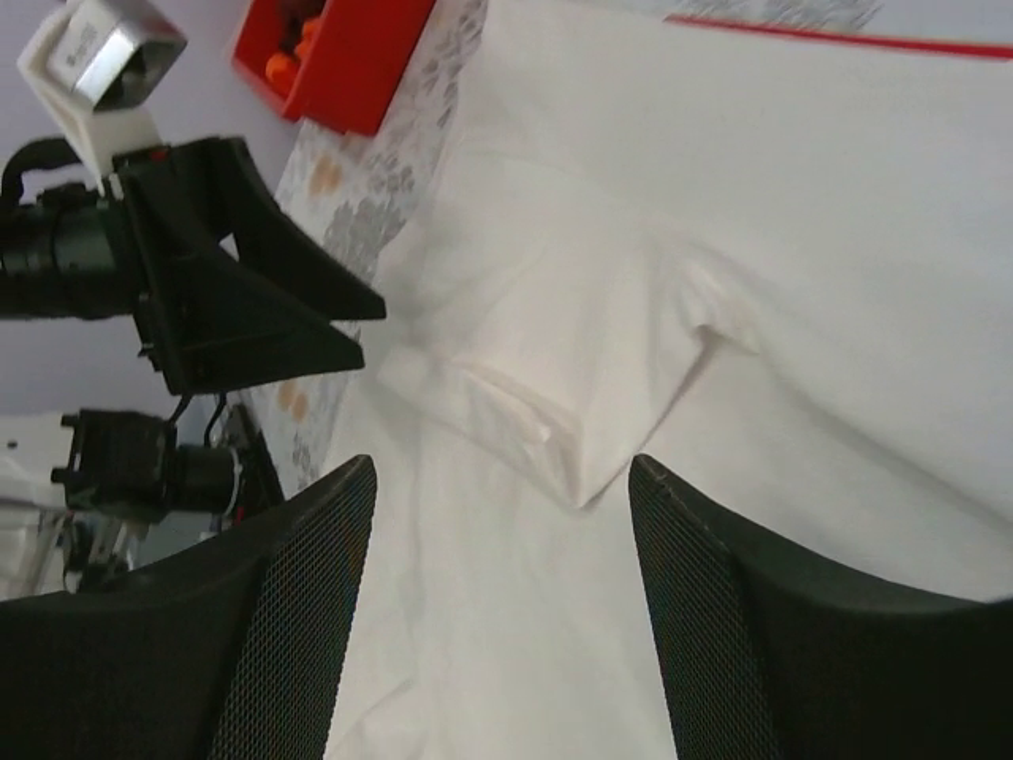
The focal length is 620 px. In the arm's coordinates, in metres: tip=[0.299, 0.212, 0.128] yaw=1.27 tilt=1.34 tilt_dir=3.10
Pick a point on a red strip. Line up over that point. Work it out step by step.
Red strip: pixel (895, 43)
Where the gripper would land: (738, 515)
Gap right in the image ≈ 0.082 m
Gap up in the image ≈ 0.152 m
Image right, in the arm's axes = (cos(yaw), sin(yaw)) = (cos(1.27), sin(1.27)) = (0.296, 0.955)
Image up, in the arm's axes = (-sin(yaw), cos(yaw)) = (-0.955, 0.296)
Move = gap right × image right + gap up × image up = 0.082 × (0.296, 0.955) + 0.152 × (-0.955, 0.296) = (-0.121, 0.123) m
Goal = tip + move = (0.299, 0.212) + (-0.121, 0.123) = (0.178, 0.335) m
Distance to move = √((-0.121)² + 0.123²) = 0.173 m
Lined up before moving (within 0.02 m)? 0.173 ≥ 0.02, so no
